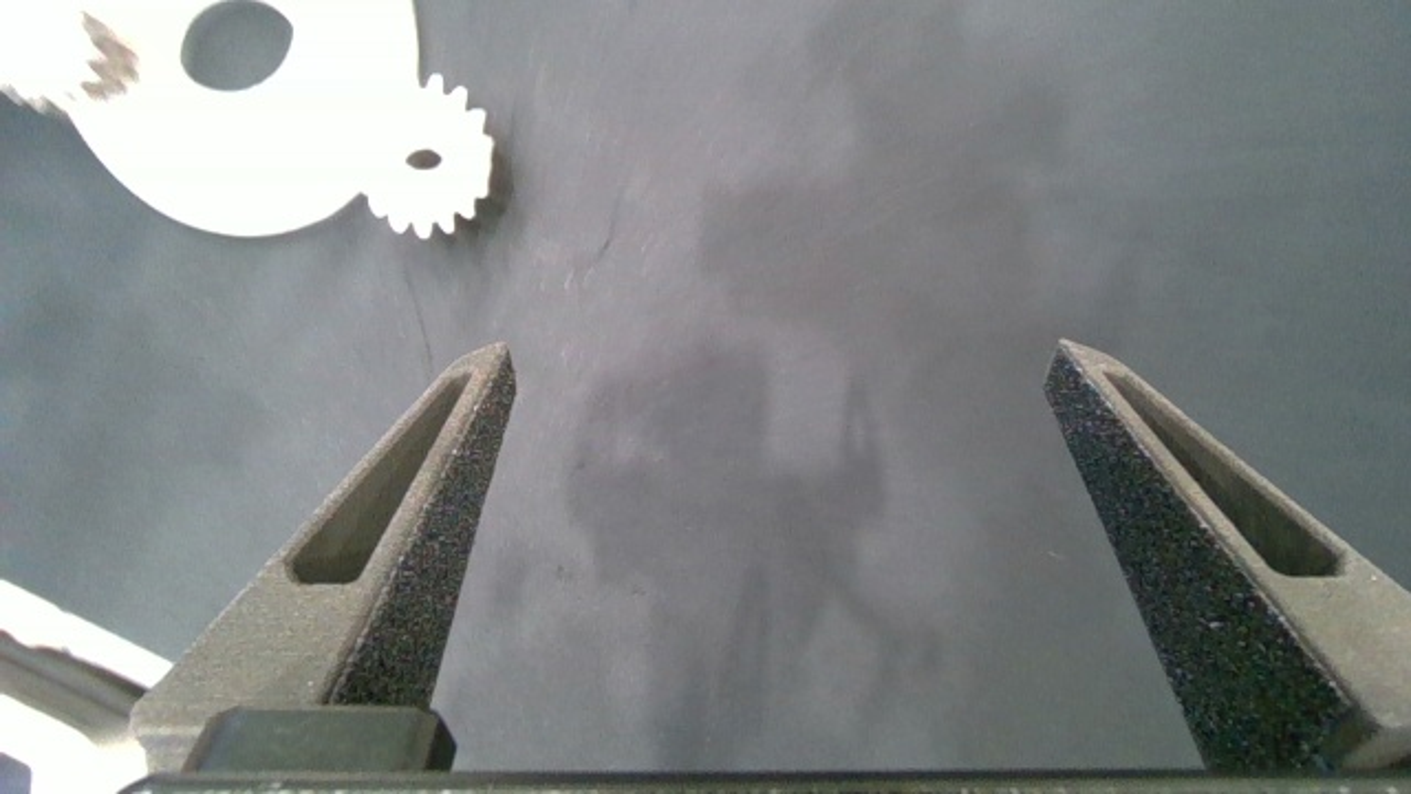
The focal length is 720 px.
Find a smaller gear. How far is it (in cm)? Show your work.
Pixel: (428, 186)
Edge pixels: (416, 231), (456, 88)
Size in the image = sqrt((456 - 416)**2 + (231 - 88)**2) = 148 px
Physical size ~ 5.6 cm
Depth = focal length * physical size / size in the image = 720 * 5.6 / 148 = 27.2 cm
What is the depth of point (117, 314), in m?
0.29
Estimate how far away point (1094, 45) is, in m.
0.29
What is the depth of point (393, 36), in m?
0.28
